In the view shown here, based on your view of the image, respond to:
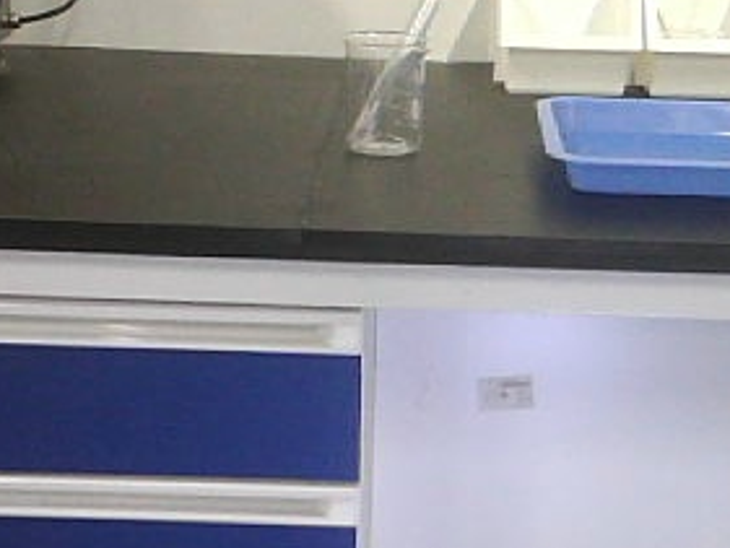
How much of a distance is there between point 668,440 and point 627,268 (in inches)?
19.43

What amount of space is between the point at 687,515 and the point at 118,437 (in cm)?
67.7

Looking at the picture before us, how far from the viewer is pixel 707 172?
0.98 metres

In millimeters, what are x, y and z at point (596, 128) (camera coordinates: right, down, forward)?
(215, -135, 1201)

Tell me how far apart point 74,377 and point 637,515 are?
680 millimetres

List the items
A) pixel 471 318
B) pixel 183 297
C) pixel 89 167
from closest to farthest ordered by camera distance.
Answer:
1. pixel 183 297
2. pixel 89 167
3. pixel 471 318

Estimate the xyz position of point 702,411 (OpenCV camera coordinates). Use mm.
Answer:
(353, 146, 1331)

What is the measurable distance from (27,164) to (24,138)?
9.8cm

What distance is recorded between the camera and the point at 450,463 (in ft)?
4.47

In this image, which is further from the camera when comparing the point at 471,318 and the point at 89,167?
the point at 471,318

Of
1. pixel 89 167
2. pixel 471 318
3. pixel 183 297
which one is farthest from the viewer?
pixel 471 318

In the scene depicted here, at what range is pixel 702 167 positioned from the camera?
0.98 metres

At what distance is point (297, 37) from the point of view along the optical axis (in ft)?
5.26

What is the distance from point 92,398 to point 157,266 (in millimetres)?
124

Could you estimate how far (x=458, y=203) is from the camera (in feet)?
3.19

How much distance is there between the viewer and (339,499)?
990 mm

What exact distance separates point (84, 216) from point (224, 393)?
16.8cm

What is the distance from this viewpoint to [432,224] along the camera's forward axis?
3.042 ft

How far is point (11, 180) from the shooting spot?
100.6 cm

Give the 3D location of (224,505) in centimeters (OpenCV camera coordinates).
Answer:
(-11.1, 18.2, 99.3)

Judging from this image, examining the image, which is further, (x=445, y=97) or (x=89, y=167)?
(x=445, y=97)

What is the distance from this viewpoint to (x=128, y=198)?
0.97 metres
